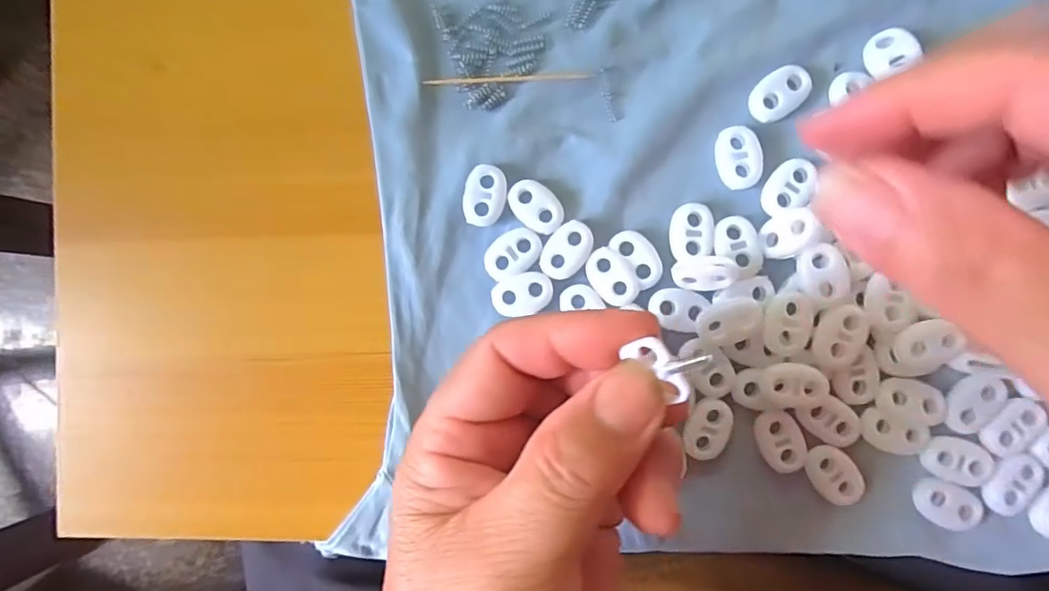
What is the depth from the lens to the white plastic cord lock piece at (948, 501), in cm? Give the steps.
Opposite edges: (912, 490), (982, 520)
Real size parallel to the image plane ≈ 2.6 cm
Apparent size = √((982 - 912)² + (520 - 490)²) = 76 px
Focal length ≈ 550 px
Distance = focal length × real size / apparent size = 550 × 2.6 / 76 = 18.8 cm
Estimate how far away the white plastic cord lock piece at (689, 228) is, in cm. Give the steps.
Opposite edges: (689, 203), (689, 258)
Real size parallel to the image plane ≈ 2.0 cm
Apparent size = 258 - 203 = 55 px
Distance = focal length × real size / apparent size = 550 × 2.0 / 55 = 20.0 cm
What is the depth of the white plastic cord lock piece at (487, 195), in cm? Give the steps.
Opposite edges: (484, 164), (484, 226)
Real size parallel to the image plane ≈ 2.3 cm
Apparent size = 226 - 164 = 62 px
Distance = focal length × real size / apparent size = 550 × 2.3 / 62 = 20.4 cm
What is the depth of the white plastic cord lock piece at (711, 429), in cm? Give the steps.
Opposite edges: (708, 398), (708, 460)
Real size parallel to the image plane ≈ 2.2 cm
Apparent size = 460 - 398 = 62 px
Distance = focal length × real size / apparent size = 550 × 2.2 / 62 = 19.5 cm
